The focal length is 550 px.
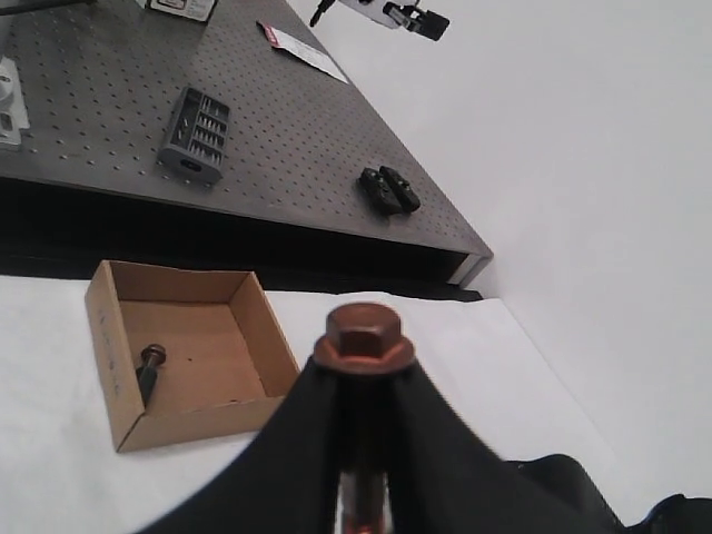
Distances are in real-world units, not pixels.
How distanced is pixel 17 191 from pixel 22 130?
0.069 metres

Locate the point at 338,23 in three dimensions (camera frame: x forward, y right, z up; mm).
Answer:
(1355, -44, 539)

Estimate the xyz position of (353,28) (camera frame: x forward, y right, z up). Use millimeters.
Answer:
(1306, -8, 509)

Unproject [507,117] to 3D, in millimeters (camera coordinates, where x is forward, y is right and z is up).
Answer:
(975, 267, 223)

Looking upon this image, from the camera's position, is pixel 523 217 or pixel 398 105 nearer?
pixel 523 217

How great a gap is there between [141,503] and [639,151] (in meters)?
0.768

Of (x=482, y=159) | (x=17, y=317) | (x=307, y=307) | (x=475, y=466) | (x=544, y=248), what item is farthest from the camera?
(x=482, y=159)

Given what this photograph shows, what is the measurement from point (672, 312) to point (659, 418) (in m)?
0.147

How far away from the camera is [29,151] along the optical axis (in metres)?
0.500

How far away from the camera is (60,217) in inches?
20.22

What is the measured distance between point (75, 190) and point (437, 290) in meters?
0.575

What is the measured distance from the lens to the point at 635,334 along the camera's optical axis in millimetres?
790

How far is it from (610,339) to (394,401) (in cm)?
81.6

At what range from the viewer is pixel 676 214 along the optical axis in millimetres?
763

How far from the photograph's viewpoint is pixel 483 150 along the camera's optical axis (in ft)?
3.319

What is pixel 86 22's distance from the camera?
746mm

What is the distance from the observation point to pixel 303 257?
716 millimetres

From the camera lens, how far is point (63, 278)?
0.492 meters

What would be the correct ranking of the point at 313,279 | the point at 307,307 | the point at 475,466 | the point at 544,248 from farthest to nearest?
the point at 544,248 > the point at 313,279 > the point at 307,307 > the point at 475,466

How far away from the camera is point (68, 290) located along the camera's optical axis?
18.90 inches

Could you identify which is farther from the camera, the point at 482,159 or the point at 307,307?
the point at 482,159

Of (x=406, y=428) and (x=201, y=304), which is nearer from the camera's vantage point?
(x=406, y=428)

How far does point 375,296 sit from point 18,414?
0.446 meters
